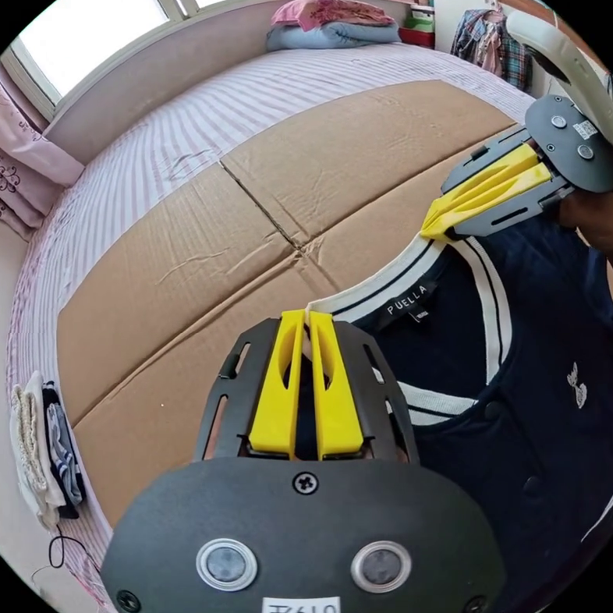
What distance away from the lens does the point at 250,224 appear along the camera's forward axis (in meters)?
0.307

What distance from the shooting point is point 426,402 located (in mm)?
189

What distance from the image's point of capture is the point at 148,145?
585 millimetres

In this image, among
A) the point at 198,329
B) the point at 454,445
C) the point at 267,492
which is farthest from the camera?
the point at 198,329

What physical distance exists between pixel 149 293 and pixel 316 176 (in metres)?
0.329

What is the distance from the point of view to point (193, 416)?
233 millimetres

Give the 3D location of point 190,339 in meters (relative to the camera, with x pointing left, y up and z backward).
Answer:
(0.154, -0.044, -0.266)

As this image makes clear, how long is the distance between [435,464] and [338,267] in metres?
0.247

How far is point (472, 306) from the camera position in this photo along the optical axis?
0.684ft

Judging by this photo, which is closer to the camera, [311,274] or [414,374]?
[414,374]

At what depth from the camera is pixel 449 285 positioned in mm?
221

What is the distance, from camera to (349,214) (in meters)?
0.285

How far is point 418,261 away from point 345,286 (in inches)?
3.66

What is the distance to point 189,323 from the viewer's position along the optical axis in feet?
0.898

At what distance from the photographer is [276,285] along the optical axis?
0.270 metres

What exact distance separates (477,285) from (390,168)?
0.224 metres

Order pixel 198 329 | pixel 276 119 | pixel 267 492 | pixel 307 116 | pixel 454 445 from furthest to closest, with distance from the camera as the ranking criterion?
pixel 276 119 > pixel 307 116 > pixel 198 329 > pixel 454 445 > pixel 267 492

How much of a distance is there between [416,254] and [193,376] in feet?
1.041

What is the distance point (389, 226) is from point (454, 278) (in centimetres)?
10.6

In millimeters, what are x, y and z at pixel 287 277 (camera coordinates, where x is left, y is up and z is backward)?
(24, 37, -271)

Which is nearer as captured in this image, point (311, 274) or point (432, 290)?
point (432, 290)

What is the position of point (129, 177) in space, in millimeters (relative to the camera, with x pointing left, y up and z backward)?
(592, 445, -517)

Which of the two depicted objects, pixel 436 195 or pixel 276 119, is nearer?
pixel 436 195
